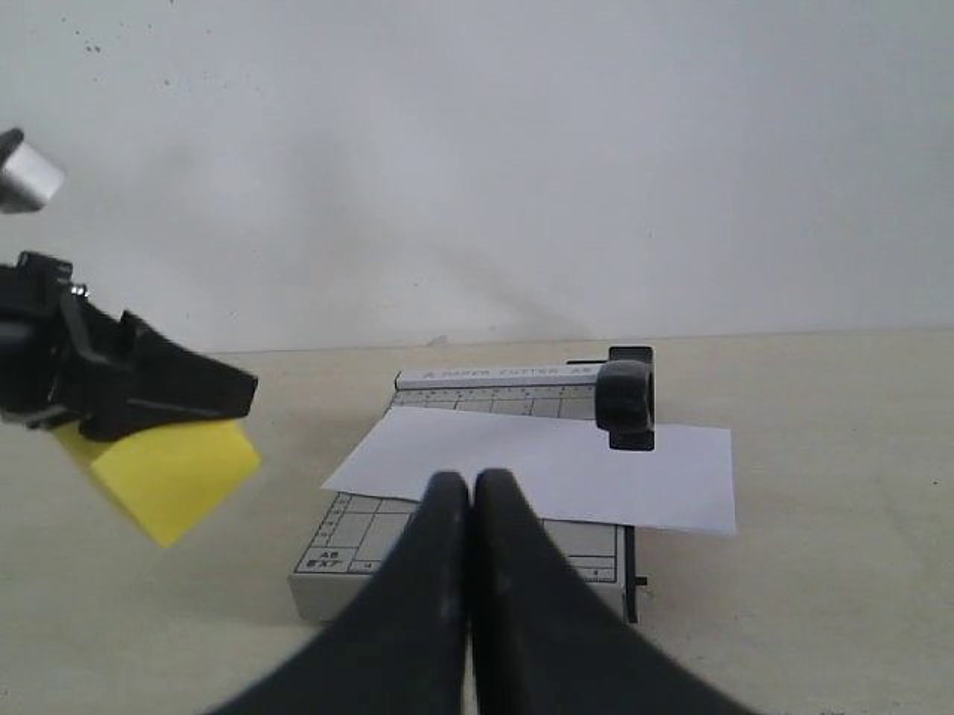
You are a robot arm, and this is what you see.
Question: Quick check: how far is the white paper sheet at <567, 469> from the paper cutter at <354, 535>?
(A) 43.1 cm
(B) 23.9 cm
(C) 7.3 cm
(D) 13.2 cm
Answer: D

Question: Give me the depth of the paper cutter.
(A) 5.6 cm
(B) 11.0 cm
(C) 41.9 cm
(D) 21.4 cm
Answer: C

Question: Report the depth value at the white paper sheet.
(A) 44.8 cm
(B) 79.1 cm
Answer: A

